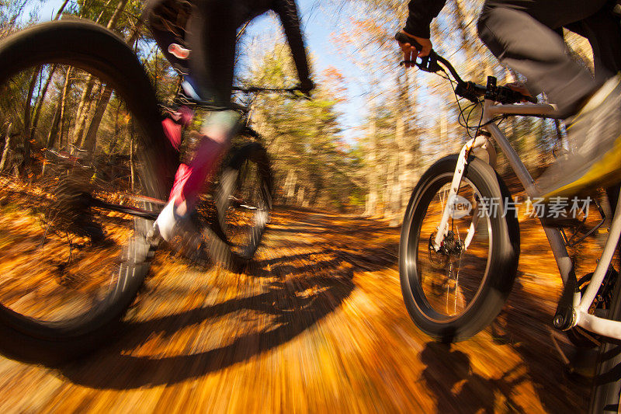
[request] Determine whether the shoe located at column 180, row 231 or the bicycle wheel located at column 458, row 266 is closer to the camera.
[reply] the shoe
[request] Need to know how long the bicycle wheel located at column 458, row 266 is before moving on. Report lengths in m.
[reply] roughly 0.72 meters
[request] How far is the handlebar located at column 463, row 85 from me, looking through this camera in m?
[reply] roughly 1.35 meters
